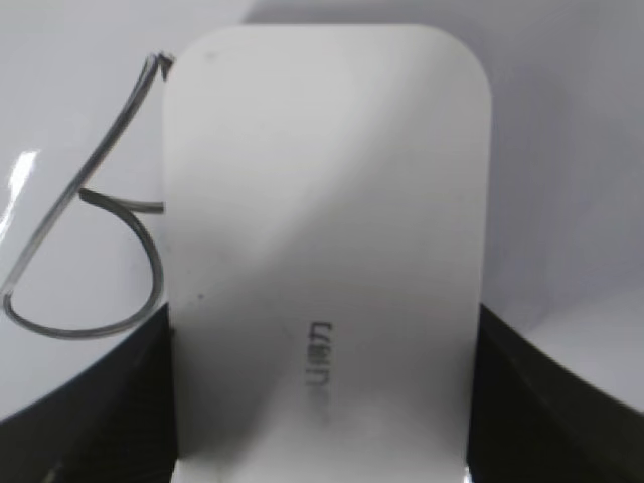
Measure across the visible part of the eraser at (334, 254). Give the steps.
Real size: about 6.1 cm
Endpoints: (166, 254), (482, 254)
Apparent size = 482 - 166 = 316 px
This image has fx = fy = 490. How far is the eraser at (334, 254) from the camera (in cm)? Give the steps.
Distance = focal length * real size / apparent size = 490 * 6.1 / 316 = 9.5 cm
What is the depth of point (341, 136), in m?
0.09
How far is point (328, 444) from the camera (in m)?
0.10
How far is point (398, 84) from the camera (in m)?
0.09
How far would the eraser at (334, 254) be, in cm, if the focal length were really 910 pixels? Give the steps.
Distance = focal length * real size / apparent size = 910 * 6.1 / 316 = 17.6 cm
